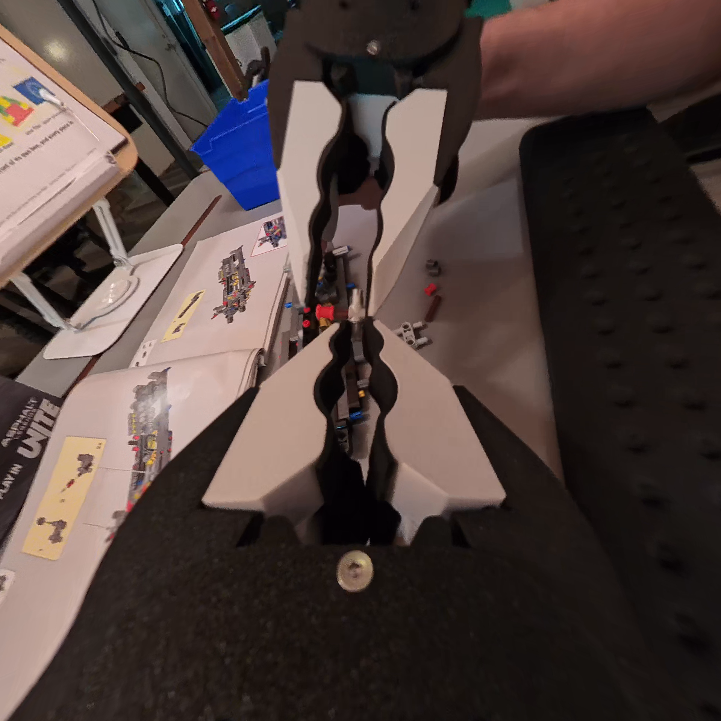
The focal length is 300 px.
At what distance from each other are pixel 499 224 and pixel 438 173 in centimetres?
17.0

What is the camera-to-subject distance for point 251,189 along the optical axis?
462 millimetres

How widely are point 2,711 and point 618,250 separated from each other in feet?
1.551

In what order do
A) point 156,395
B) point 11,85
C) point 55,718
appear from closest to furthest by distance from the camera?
point 55,718 < point 156,395 < point 11,85

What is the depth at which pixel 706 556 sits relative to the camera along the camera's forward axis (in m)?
0.109

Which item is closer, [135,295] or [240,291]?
[240,291]

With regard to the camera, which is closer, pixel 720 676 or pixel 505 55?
pixel 720 676

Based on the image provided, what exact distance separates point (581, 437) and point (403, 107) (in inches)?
6.84

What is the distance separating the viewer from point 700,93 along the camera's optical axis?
0.267 meters

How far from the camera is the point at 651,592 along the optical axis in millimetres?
109

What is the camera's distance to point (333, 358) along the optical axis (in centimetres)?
10.9

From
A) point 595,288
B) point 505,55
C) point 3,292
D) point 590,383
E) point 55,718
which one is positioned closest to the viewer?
point 55,718

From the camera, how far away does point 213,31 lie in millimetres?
3086

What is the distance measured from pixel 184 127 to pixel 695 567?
5902 millimetres

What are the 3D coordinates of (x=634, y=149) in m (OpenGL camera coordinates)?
(0.211, 0.164, -0.234)

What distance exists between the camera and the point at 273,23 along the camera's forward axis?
14.777ft

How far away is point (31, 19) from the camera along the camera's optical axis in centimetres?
289.9

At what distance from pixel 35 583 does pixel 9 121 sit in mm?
466

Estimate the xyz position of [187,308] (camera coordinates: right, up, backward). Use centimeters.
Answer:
(-21.6, 6.5, -37.5)

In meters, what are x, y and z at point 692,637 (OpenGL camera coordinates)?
(0.110, -0.092, -0.101)

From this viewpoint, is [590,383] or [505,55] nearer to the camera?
[590,383]

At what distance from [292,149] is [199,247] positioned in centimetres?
40.0

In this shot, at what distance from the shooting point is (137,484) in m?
0.240
